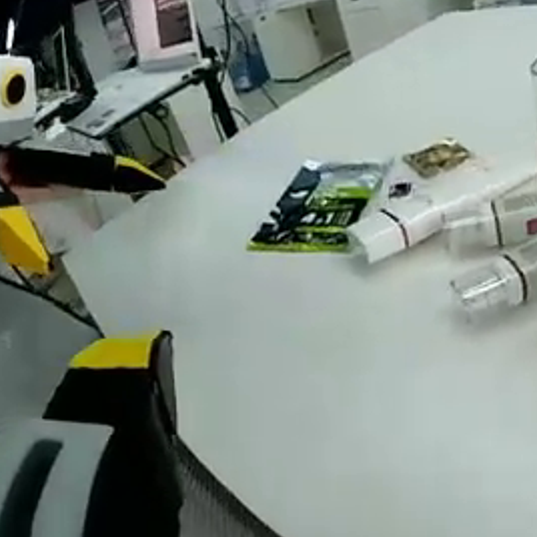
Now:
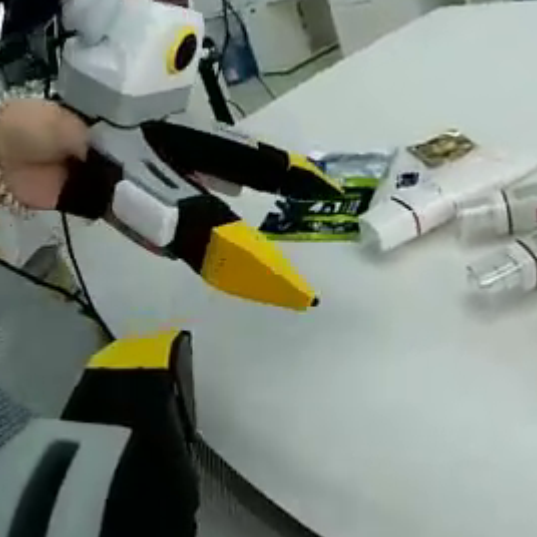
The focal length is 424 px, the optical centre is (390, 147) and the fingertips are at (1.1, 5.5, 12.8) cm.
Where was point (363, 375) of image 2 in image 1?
[350, 389]
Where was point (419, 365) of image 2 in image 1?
[401, 380]
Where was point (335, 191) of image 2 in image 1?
[329, 202]
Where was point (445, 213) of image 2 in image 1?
[433, 225]
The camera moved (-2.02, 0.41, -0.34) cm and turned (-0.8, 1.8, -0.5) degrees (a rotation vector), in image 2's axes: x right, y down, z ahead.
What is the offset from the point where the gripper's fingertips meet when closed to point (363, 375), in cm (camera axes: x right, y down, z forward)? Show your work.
Match in image 1: (350, 389)
Lens distortion: too large to triangulate
Estimated depth ≈ 23.9 cm
Right of the camera ≈ -1.7 cm
Down from the camera ≈ 14.3 cm
From the fingertips = (right, down, depth) - fingertips = (-1.7, 14.3, 23.9) - (1.1, 5.5, 12.8) = (-2.8, 8.8, 11.1) cm
Between the fingers? no
